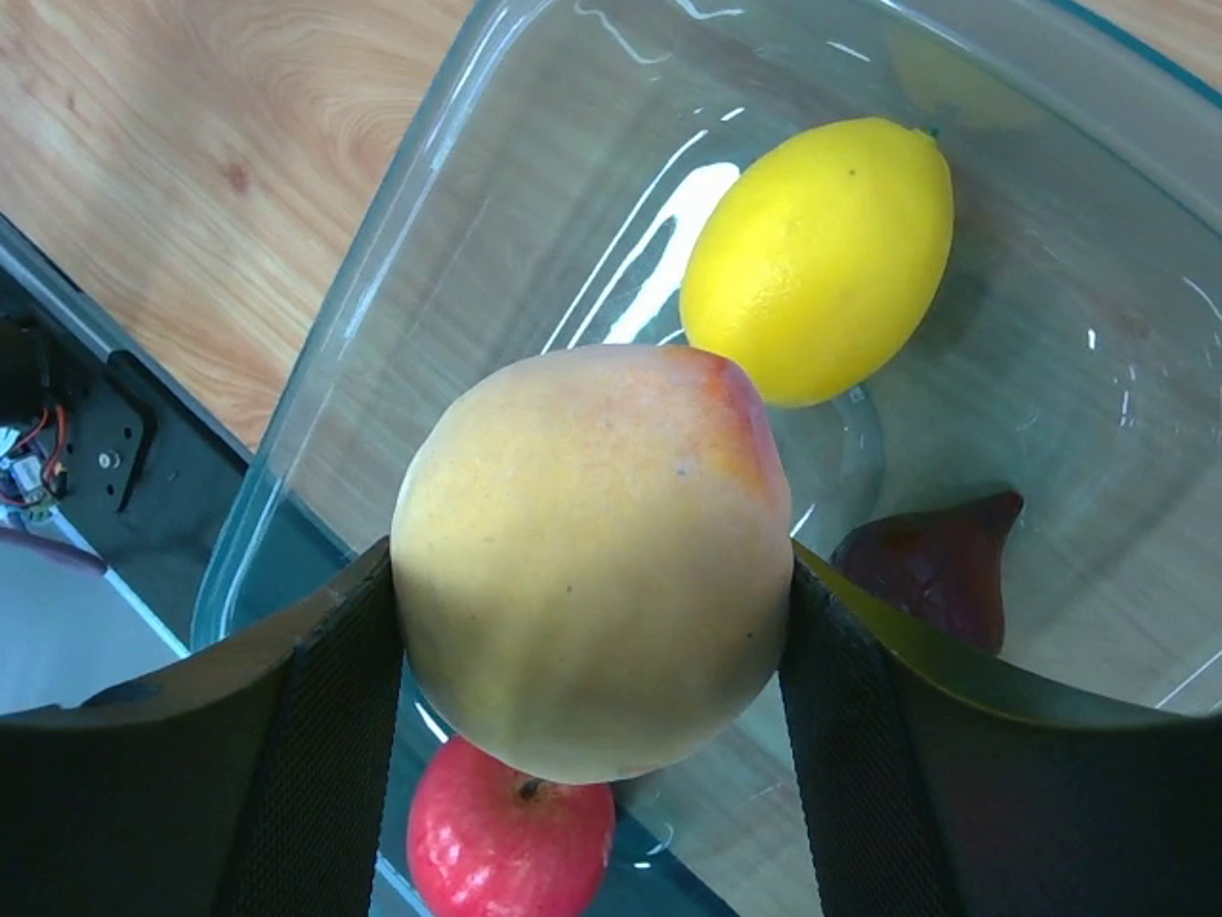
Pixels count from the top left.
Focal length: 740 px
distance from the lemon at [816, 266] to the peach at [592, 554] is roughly 12 cm
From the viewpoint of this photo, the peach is 11 cm away.
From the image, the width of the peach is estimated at 6 cm.
